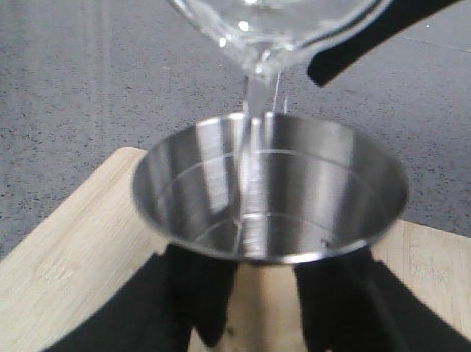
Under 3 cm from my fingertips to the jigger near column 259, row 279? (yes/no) no
